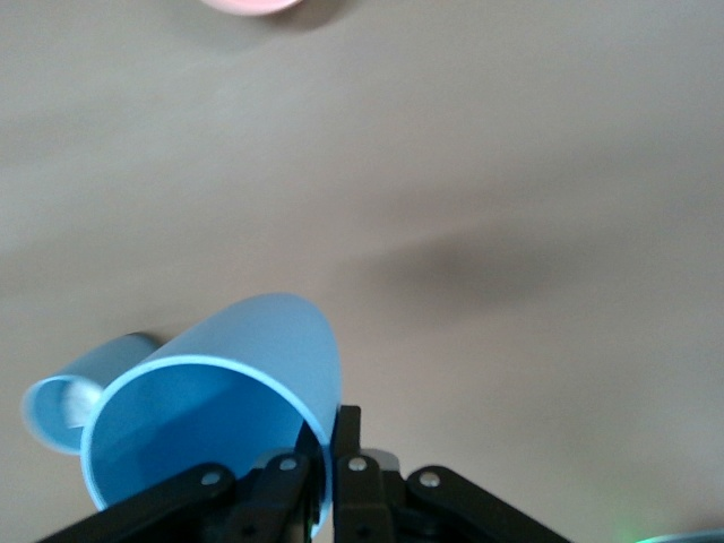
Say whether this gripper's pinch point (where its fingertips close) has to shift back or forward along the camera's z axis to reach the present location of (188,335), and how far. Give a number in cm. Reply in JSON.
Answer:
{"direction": "back", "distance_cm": 2.1}

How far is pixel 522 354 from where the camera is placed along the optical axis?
46.0cm

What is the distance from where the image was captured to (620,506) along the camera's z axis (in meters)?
0.522

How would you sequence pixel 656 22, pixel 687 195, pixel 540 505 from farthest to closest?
pixel 540 505 → pixel 687 195 → pixel 656 22

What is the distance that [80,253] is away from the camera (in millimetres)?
436

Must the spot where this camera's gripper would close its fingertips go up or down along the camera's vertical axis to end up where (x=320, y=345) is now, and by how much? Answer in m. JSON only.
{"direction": "up", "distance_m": 0.032}

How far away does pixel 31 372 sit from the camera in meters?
0.481

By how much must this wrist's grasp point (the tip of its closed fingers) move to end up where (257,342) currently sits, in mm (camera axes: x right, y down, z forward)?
(-23, -38, -25)

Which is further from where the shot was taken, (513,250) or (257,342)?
(513,250)

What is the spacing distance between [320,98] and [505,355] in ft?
1.030

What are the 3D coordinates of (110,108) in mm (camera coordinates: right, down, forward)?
(-230, -149, 392)

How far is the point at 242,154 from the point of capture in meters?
0.402

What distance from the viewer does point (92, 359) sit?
0.404 m

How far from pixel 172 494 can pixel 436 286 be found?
0.358 m

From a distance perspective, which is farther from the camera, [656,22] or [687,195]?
[687,195]

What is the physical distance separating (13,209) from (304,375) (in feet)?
1.453

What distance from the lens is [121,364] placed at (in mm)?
406

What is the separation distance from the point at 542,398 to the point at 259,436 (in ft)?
1.218

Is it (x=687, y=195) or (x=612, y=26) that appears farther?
(x=687, y=195)

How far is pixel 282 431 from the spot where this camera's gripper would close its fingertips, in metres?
0.055

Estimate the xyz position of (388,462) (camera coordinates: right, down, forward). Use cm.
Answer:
(0.7, 5.7, 13.2)

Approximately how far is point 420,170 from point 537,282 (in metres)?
0.162

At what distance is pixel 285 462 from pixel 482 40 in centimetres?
37.3

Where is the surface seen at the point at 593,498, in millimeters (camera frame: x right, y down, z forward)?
(274, 270, 519)

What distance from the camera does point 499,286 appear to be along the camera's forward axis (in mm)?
437

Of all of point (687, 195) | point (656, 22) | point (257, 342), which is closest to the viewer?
point (257, 342)

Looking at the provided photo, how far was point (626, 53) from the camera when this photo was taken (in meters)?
0.368
